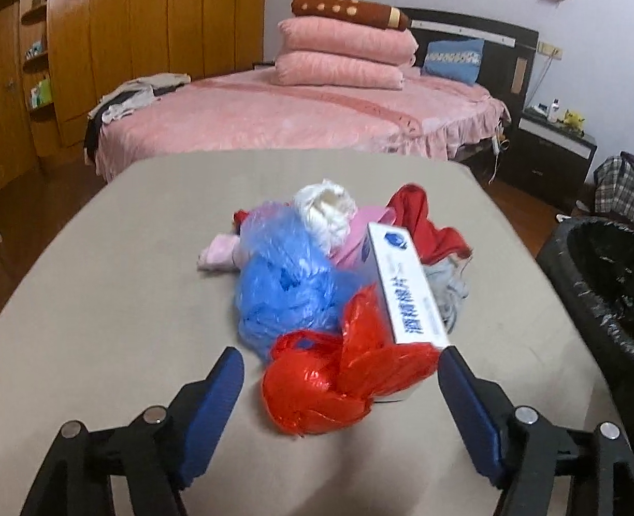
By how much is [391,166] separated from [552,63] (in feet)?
6.475

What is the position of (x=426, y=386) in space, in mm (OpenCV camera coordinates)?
(68, 81, 180)

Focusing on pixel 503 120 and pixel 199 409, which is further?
pixel 503 120

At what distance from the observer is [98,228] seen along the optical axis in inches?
12.80

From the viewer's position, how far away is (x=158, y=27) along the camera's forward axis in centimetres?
213.7

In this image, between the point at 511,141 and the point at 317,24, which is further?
the point at 511,141

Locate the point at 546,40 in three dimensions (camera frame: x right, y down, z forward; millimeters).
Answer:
(1418, -1431, 1269)

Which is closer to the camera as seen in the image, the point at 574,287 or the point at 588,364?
the point at 588,364

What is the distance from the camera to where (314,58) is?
122.9 cm

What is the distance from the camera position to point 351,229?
25.9 cm

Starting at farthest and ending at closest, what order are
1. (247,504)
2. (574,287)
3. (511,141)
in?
(511,141), (574,287), (247,504)

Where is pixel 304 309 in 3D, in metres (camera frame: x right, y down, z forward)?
(-0.008, 0.030, 0.186)

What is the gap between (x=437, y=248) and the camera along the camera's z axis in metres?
0.260

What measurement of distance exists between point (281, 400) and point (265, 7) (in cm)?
396.5

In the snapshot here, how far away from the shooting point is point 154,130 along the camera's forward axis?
80.1 cm

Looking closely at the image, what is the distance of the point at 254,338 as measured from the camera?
19.0 cm

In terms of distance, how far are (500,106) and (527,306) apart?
186.6 centimetres

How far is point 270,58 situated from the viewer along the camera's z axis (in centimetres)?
307.4

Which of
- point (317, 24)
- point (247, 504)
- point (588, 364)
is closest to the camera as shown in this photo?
point (247, 504)

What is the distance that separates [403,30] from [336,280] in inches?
58.89

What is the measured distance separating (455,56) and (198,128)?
171.5cm

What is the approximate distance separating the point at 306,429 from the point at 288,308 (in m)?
0.070

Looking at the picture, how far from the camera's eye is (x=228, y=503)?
12.3 cm
